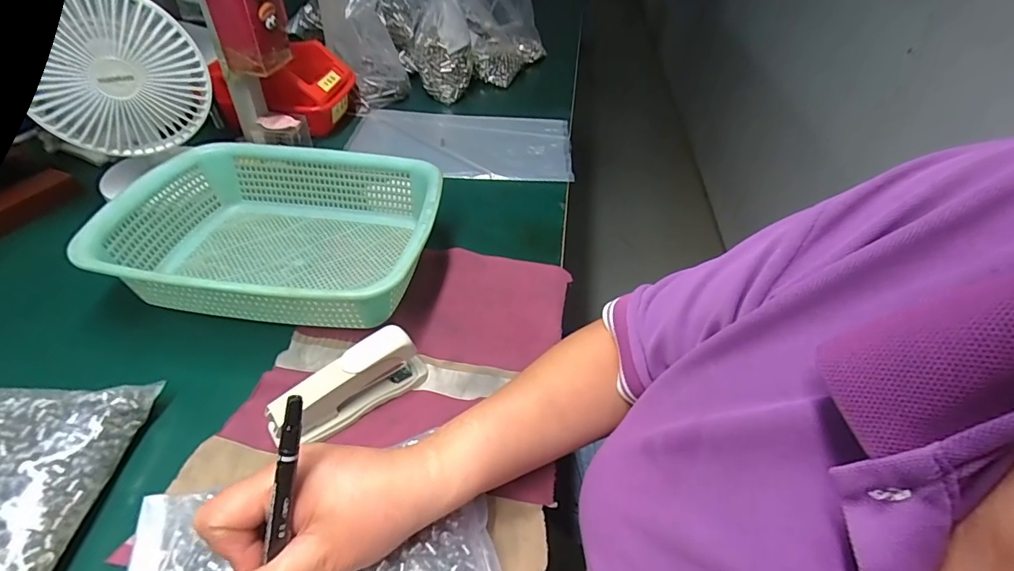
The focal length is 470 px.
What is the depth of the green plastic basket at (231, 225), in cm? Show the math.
Edge pixels: (92, 215), (424, 248)
Real size parallel to the image plane ≈ 33.5 cm
Apparent size = sqrt((424 - 92)^2 + (248 - 215)^2) = 334 px
Depth = focal length * real size / apparent size = 470 * 33.5 / 334 = 47.1 cm
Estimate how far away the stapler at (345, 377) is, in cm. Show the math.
Edge pixels: (268, 433), (415, 347)
Real size parallel to the image plane ≈ 13.2 cm
Apparent size = sqrt((415 - 268)^2 + (433 - 347)^2) = 170 px
Depth = focal length * real size / apparent size = 470 * 13.2 / 170 = 36.5 cm
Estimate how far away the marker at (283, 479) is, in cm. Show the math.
Edge pixels: (293, 394), (275, 557)
Real size parallel to the image plane ≈ 7.8 cm
Apparent size = sqrt((293 - 275)^2 + (557 - 394)^2) = 164 px
Depth = focal length * real size / apparent size = 470 * 7.8 / 164 = 22.4 cm
